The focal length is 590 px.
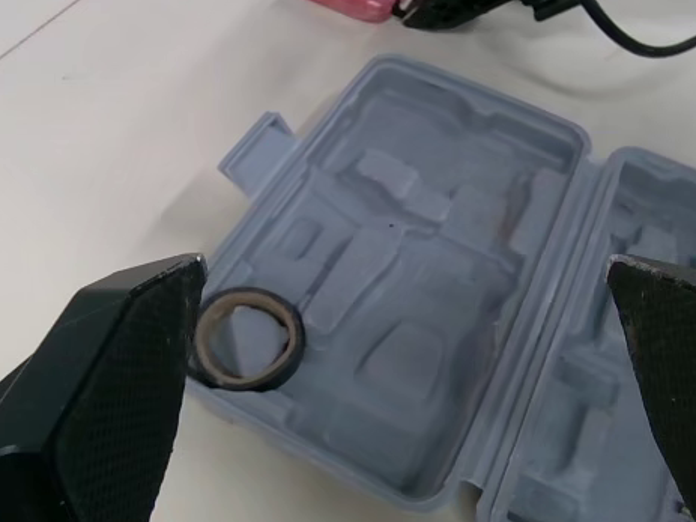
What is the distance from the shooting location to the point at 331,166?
280 millimetres

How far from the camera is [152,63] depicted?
0.320 metres

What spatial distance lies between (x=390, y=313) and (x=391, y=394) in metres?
0.034

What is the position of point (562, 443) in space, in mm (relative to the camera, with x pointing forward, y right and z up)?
(215, 78, -66)

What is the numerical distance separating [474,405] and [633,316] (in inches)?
5.26

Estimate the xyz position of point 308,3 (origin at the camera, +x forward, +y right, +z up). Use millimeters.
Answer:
(355, -24, 158)

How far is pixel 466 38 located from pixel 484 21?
0.022 m

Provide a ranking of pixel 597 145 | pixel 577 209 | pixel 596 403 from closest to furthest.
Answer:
pixel 596 403 → pixel 577 209 → pixel 597 145

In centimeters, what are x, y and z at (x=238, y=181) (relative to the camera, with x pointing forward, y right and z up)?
(25.3, -4.7, 3.4)

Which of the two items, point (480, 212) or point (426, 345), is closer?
point (426, 345)

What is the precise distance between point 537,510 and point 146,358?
171 millimetres

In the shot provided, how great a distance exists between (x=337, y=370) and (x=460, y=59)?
0.203 metres

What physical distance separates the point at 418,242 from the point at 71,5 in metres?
0.261

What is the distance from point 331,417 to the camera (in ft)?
0.714

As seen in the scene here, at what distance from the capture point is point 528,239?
0.842 ft

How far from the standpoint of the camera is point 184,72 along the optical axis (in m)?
0.316

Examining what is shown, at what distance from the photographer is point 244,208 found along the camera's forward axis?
0.882ft

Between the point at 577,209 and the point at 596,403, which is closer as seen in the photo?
the point at 596,403

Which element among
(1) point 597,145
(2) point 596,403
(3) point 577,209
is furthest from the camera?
(1) point 597,145

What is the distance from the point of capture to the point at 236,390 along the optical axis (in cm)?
21.8

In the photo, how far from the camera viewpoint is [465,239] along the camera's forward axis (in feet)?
0.858

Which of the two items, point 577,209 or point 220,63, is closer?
point 577,209

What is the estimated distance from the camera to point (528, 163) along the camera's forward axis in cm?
28.7
